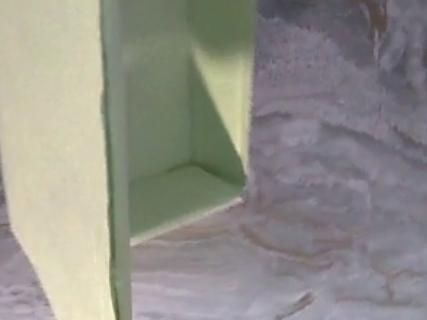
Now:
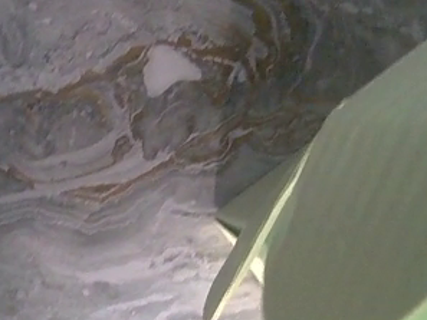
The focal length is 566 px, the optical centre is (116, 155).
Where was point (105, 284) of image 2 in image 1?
out of view
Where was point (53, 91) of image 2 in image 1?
out of view
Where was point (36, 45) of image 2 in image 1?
out of view
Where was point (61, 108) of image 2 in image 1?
out of view
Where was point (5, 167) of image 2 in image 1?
out of view
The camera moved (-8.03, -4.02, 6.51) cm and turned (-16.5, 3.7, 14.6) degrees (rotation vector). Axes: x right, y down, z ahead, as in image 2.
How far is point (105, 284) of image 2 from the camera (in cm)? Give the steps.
Match in image 1: out of view, so can't triangulate
Depth by eye ≈ 21.6 cm
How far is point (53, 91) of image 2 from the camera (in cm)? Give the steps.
Match in image 1: out of view, so can't triangulate
Depth by eye ≈ 20.6 cm
